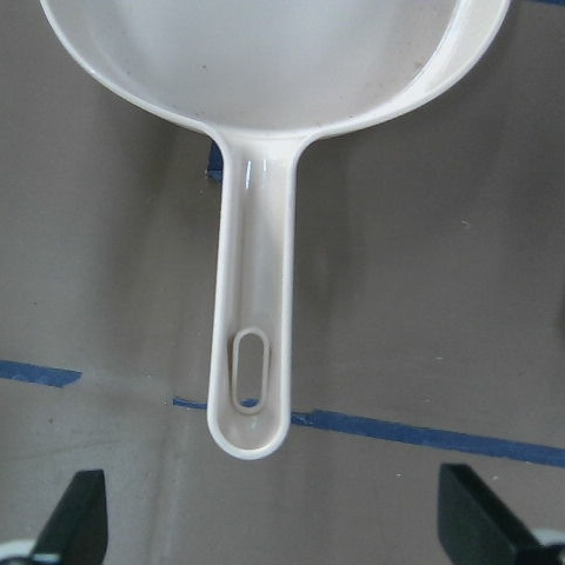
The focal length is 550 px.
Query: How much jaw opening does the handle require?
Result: Roughly 3.2 cm.
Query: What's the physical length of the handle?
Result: Roughly 13.2 cm.
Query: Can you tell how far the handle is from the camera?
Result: Roughly 23.0 cm.
